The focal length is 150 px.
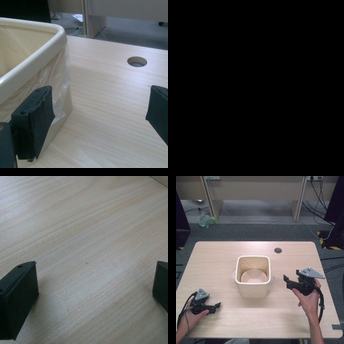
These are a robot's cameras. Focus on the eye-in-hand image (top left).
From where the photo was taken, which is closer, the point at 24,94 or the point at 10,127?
the point at 10,127

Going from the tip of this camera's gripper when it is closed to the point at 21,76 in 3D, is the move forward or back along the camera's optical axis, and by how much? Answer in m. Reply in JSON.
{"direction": "forward", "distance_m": 0.031}

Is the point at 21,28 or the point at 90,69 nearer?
the point at 21,28

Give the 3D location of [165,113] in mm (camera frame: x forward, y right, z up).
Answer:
(81, 44, -16)

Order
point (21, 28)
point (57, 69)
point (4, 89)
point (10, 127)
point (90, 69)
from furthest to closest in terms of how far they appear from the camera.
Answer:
point (90, 69) > point (21, 28) > point (57, 69) > point (4, 89) > point (10, 127)

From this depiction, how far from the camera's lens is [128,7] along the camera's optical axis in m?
1.408

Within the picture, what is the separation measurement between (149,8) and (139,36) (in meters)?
0.564

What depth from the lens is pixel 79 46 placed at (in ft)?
1.542

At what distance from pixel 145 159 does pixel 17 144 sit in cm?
20.2

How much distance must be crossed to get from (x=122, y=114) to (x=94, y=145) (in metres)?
0.077

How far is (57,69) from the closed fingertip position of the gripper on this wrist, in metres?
0.097

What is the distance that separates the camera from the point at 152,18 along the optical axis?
1387 mm

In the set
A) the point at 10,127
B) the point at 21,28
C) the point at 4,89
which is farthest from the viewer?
the point at 21,28

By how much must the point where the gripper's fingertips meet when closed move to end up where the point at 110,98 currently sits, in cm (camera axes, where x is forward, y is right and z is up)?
(18.9, 4.3, -2.2)

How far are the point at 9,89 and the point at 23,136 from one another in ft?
0.263

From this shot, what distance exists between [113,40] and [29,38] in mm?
1709

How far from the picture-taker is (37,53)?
15.8cm

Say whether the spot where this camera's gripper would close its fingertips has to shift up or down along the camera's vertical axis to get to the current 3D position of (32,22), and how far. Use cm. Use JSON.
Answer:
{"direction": "up", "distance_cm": 9.8}

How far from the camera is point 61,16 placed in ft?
8.489

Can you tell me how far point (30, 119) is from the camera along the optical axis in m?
0.067

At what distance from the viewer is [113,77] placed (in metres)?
0.350

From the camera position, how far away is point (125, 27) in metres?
2.111

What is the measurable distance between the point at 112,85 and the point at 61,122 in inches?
5.43

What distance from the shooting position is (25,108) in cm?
7.1

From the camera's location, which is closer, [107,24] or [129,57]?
[129,57]

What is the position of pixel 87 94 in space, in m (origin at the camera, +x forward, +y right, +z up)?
(0.314, 0.008, -0.022)

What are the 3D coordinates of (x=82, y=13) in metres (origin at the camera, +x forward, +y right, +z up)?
(1.642, -0.017, 0.761)
